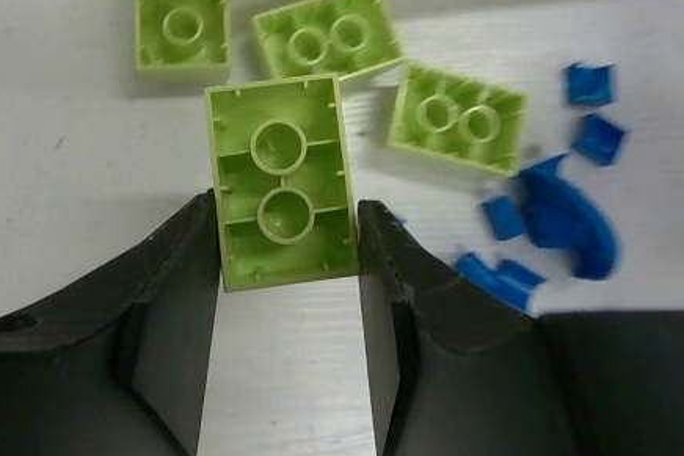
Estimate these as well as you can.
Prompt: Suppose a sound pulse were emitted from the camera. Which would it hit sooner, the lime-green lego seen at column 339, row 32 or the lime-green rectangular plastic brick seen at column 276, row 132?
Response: the lime-green rectangular plastic brick

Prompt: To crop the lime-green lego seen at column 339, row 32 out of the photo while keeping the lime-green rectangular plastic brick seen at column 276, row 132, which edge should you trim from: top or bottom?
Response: top

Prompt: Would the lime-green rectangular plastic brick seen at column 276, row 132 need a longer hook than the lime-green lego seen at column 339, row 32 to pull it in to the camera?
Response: no

